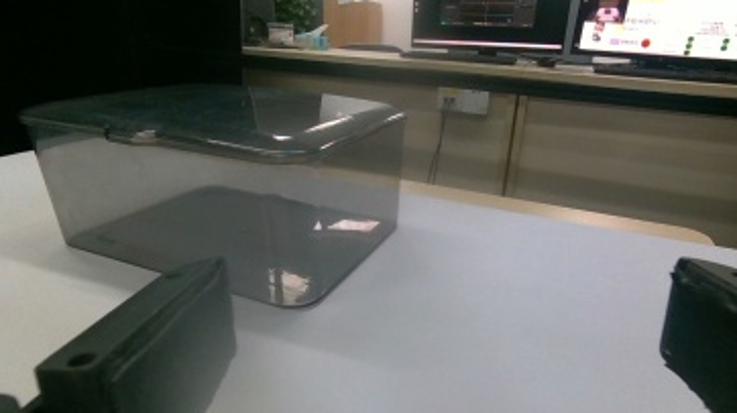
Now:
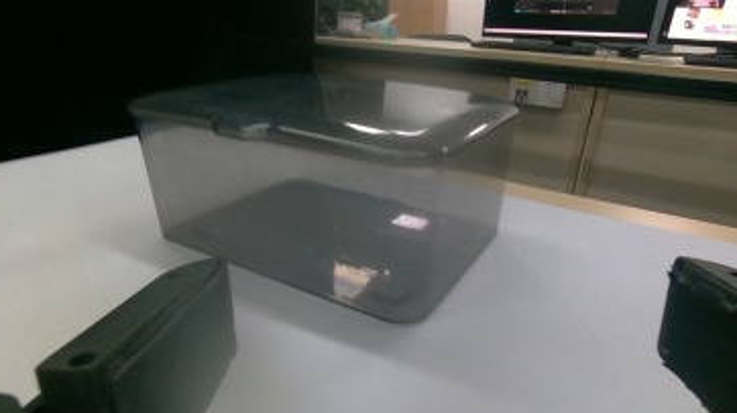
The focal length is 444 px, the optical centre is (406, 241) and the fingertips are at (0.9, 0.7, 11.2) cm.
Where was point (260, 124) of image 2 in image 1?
[150, 130]
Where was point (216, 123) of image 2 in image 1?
[108, 130]
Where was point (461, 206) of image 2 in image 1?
[347, 201]
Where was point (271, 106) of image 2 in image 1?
[164, 114]
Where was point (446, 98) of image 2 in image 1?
[340, 103]
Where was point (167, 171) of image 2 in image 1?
[65, 180]
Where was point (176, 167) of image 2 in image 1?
[73, 175]
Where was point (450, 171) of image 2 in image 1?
[329, 168]
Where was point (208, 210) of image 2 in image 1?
[110, 216]
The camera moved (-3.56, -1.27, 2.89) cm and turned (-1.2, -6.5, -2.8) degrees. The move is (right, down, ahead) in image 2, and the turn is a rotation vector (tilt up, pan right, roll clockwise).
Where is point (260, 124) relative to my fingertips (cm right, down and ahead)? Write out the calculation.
In image 1: (150, 130)
Lens distortion: small
Corrected for the turn = (150, 130) rotated by (1.2, 6.5, 2.8) degrees = (218, 116)
Parallax in x = 218 − 260 = -42 px
Pixels from centre = 218 − 406 = -188 px
Depth = (focal length × move right − pixels from centre × move ahead) ÷ parallax = (444 × (-3.56) − (-188) × 2.89) ÷ (-42) = (-1580.64 − (-543.32)) ÷ (-42) = -1037.32 ÷ (-42) = 24.7 cm
Right of the camera = (x − centre x) × depth ÷ focal length = (260 − 406) × 24.7 ÷ 444 = -8.1 cm
Down from the camera = (y − centre y) × depth ÷ focal length = (124 − 241) × 24.7 ÷ 444 = -6.5 cm
Offset = (right, down, depth) − fingertips = (-8.1, -6.5, 24.7) − (0.9, 0.7, 11.2) = (-9.0, -7.2, 13.5) cm
Between the fingers? no
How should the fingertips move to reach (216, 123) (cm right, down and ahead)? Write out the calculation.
In image 1: (108, 130)
Lens distortion: small
Corrected for the turn = (108, 130) rotated by (1.2, 6.5, 2.8) degrees = (180, 115)
Parallax in x = 180 − 216 = -36 px
Pixels from centre = 180 − 406 = -226 px
Depth = (focal length × move right − pixels from centre × move ahead) ÷ parallax = (444 × (-3.56) − (-226) × 2.89) ÷ (-36) = (-1580.64 − (-653.14)) ÷ (-36) = -927.5 ÷ (-36) = 25.8 cm
Right of the camera = (x − centre x) × depth ÷ focal length = (216 − 406) × 25.8 ÷ 444 = -11.0 cm
Down from the camera = (y − centre y) × depth ÷ focal length = (123 − 241) × 25.8 ÷ 444 = -6.9 cm
Offset = (right, down, depth) − fingertips = (-11.0, -6.9, 25.8) − (0.9, 0.7, 11.2) = (-11.9, -7.6, 14.6) cm
Between the fingers? no
